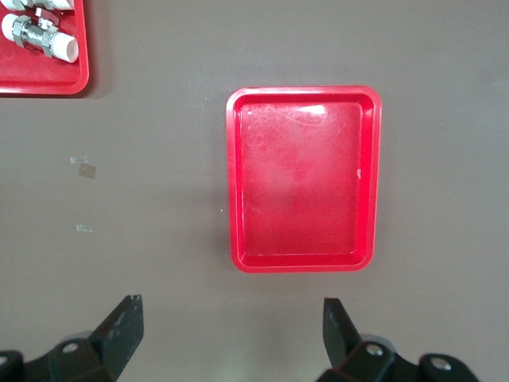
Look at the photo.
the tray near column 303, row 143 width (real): 26.2 cm
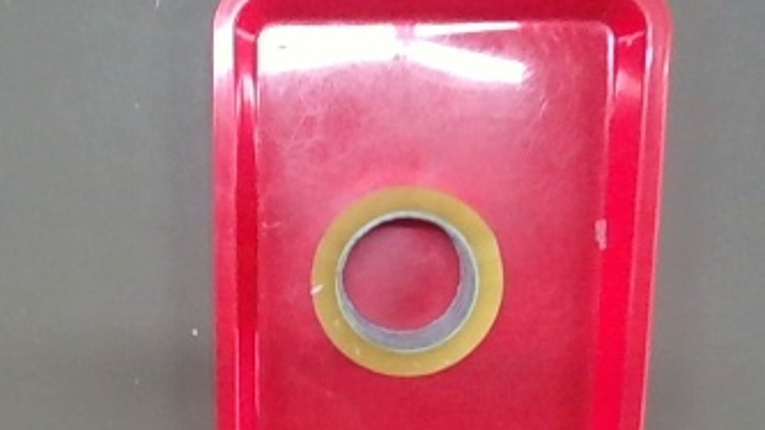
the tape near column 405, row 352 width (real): 11.4 cm
